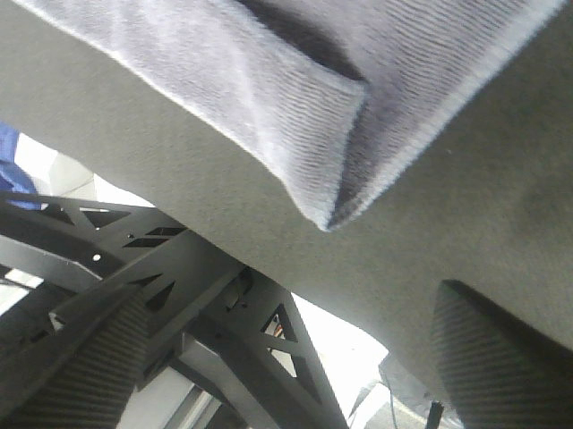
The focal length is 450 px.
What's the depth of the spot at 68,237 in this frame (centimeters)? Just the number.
48.1
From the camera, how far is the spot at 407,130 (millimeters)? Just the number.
150
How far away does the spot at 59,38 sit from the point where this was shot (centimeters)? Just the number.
21.3
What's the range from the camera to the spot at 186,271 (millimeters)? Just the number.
483
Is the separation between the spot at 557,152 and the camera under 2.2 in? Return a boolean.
False
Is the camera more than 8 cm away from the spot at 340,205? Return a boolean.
True
